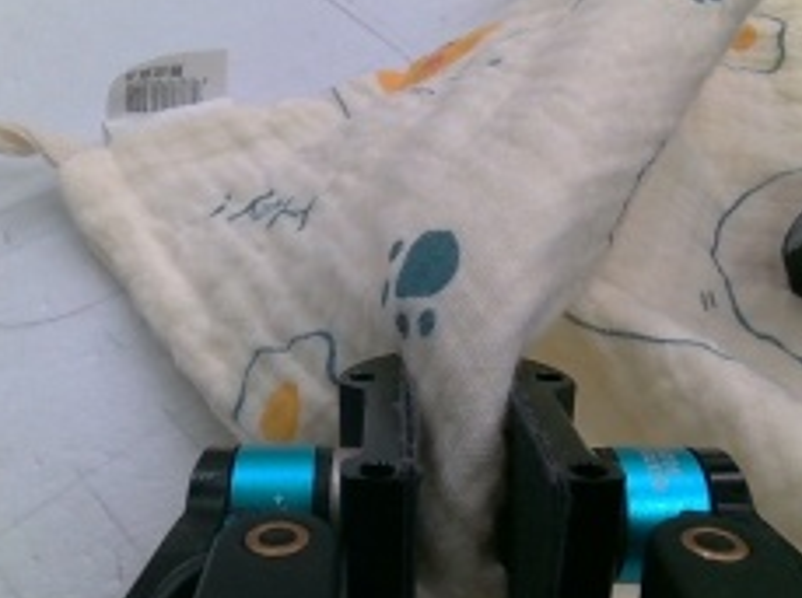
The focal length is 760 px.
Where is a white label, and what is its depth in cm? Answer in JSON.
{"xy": [166, 85], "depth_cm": 20.0}
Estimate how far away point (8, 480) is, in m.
0.138
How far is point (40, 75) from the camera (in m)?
0.201
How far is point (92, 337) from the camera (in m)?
0.157
